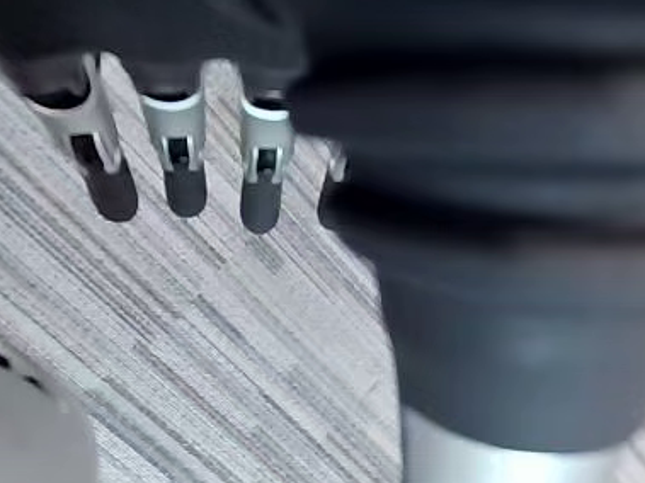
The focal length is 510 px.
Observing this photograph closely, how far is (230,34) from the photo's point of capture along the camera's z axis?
66 millimetres

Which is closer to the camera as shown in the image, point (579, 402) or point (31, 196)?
point (579, 402)

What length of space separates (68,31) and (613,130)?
0.232 ft

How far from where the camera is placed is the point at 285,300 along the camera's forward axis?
2.075 ft

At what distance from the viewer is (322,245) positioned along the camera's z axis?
0.685 meters

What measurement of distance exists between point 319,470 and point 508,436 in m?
0.588

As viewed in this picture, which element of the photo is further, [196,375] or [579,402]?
[196,375]

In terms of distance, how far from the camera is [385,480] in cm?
64.4

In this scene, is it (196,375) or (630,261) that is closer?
(630,261)

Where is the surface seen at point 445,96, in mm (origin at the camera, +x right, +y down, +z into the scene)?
(11, -13, 50)

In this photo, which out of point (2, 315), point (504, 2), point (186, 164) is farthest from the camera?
point (2, 315)

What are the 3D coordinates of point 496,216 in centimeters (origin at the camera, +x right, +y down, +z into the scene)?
(1.6, -0.2, 5.3)

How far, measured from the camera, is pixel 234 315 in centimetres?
58.8

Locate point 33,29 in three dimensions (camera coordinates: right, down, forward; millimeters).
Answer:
(-44, -32, 78)

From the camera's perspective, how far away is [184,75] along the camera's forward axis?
12.4 centimetres

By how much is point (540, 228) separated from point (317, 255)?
62.6cm

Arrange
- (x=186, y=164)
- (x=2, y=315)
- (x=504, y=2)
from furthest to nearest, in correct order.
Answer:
1. (x=2, y=315)
2. (x=186, y=164)
3. (x=504, y=2)

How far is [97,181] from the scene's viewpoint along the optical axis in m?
0.159

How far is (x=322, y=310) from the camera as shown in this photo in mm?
658

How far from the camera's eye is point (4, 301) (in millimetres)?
455

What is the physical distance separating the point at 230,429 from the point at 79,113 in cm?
48.9

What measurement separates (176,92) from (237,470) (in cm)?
49.7
